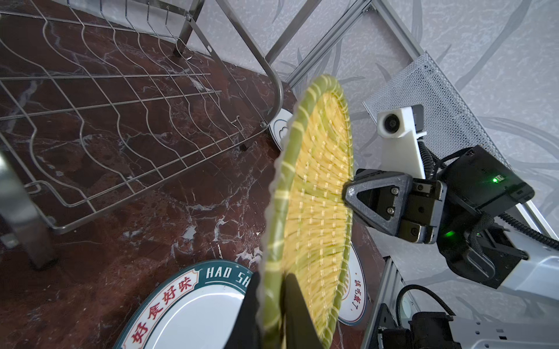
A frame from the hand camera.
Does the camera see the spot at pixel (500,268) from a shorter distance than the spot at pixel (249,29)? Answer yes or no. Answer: Yes
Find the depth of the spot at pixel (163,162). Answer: 0.292 m
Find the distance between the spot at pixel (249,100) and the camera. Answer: 0.534 m
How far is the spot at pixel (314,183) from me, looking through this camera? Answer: 0.146 m
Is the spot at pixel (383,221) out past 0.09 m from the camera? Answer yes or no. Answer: Yes
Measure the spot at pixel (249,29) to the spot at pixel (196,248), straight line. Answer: 0.539 m
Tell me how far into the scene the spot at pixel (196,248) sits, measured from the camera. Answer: 0.272 m
